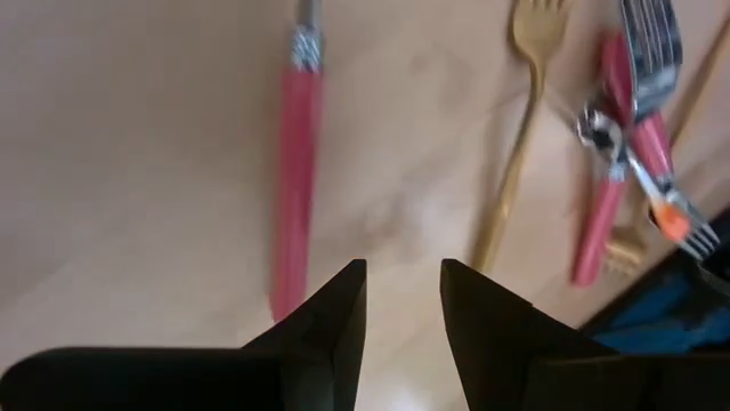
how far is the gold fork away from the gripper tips About 3.6 inches straight-line.
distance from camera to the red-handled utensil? That's 4.7 inches.
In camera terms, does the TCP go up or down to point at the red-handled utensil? Up, in the image.
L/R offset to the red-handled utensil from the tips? 1.3 inches to the left, more or less.
